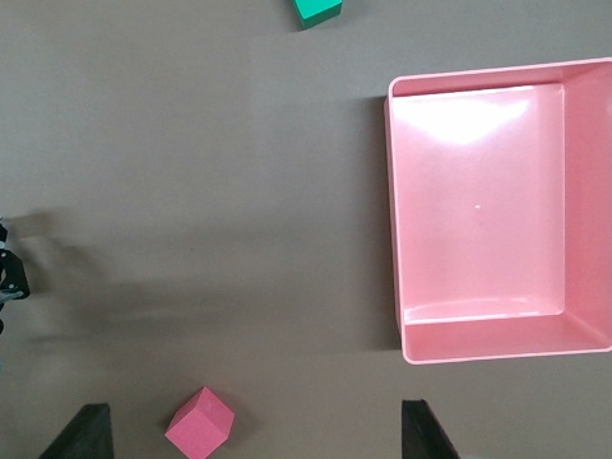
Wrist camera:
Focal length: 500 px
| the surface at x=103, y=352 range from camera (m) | 0.681 |
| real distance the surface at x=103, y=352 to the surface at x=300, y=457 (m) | 0.315 |
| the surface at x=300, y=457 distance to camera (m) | 0.702 |
